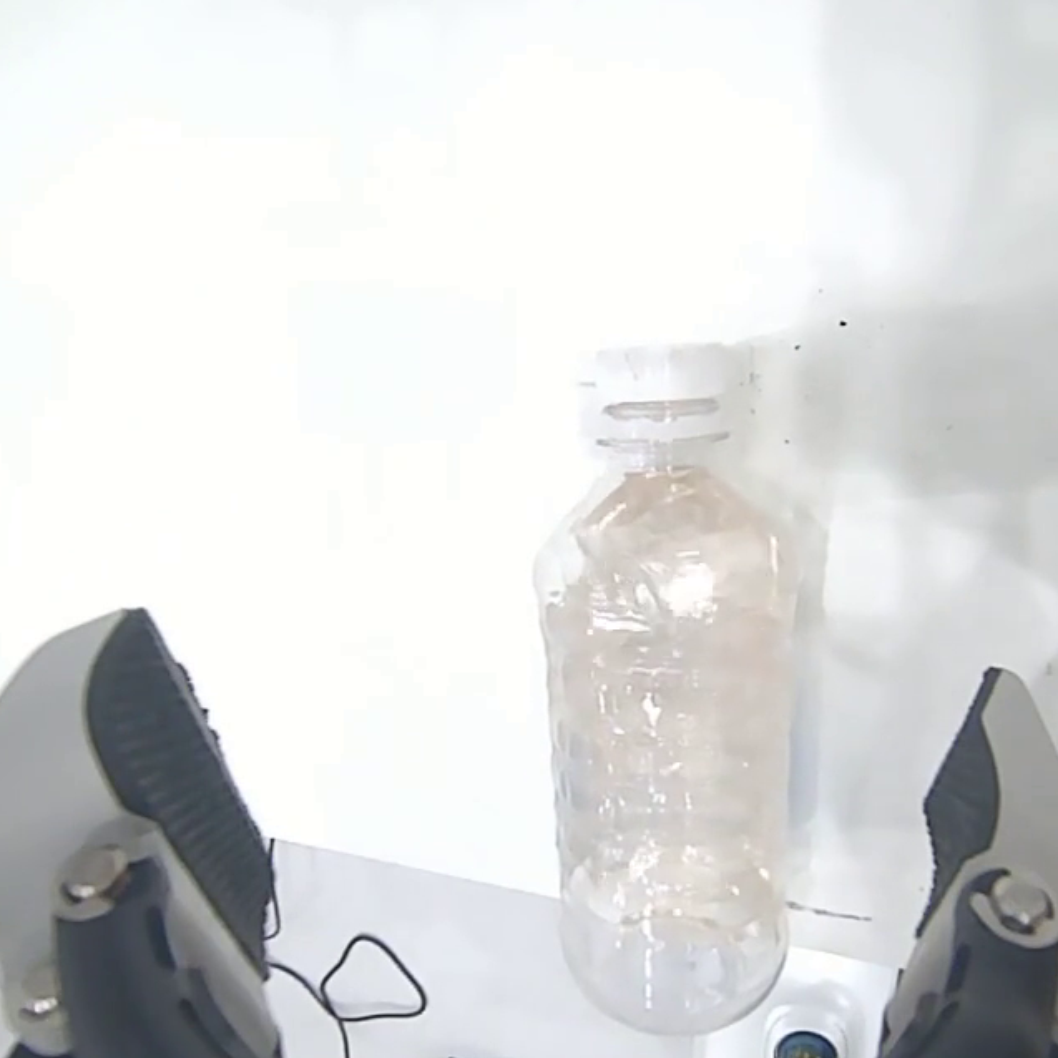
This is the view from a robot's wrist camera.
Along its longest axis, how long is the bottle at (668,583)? 19.1 cm.
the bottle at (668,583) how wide 6.4 cm.
